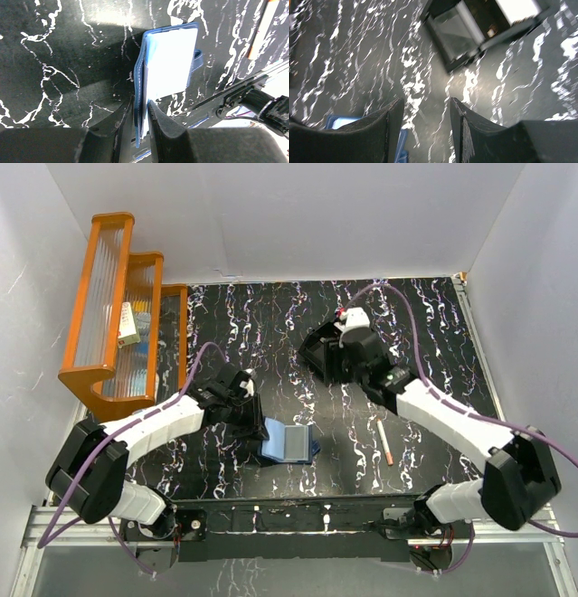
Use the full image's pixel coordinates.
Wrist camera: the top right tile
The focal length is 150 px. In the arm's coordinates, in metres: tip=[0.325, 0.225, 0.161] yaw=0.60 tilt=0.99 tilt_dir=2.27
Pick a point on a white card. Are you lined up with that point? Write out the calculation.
White card: at (519, 9)
Where the gripper would land, going straight down: (440, 99)
Offset right in the image ≈ 0.131 m
Offset up in the image ≈ 0.139 m
Image right, in the arm's axes = (cos(yaw), sin(yaw)) = (cos(0.60), sin(0.60)) = (0.825, 0.565)
Image up, in the arm's axes = (-sin(yaw), cos(yaw)) = (-0.565, 0.825)
Move = offset right × image right + offset up × image up = 0.131 × (0.825, 0.565) + 0.139 × (-0.565, 0.825) = (0.030, 0.189) m
Goal = tip + move = (0.325, 0.225) + (0.030, 0.189) = (0.355, 0.414) m
Length of the move = √(0.030² + 0.189²) = 0.191 m
Lined up (within 0.02 m)? 0.191 ≥ 0.02, so no
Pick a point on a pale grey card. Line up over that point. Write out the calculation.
Pale grey card: at (452, 32)
Where the gripper would land, going straight down: (440, 99)
Offset right in the image ≈ 0.028 m
Offset up in the image ≈ 0.128 m
Image right, in the arm's axes = (cos(yaw), sin(yaw)) = (cos(0.60), sin(0.60)) = (0.825, 0.565)
Image up, in the arm's axes = (-sin(yaw), cos(yaw)) = (-0.565, 0.825)
Move = offset right × image right + offset up × image up = 0.028 × (0.825, 0.565) + 0.128 × (-0.565, 0.825) = (-0.049, 0.121) m
Goal = tip + move = (0.325, 0.225) + (-0.049, 0.121) = (0.276, 0.346) m
Length of the move = √((-0.049)² + 0.121²) = 0.131 m
Lined up before moving (within 0.02 m)? 0.131 ≥ 0.02, so no
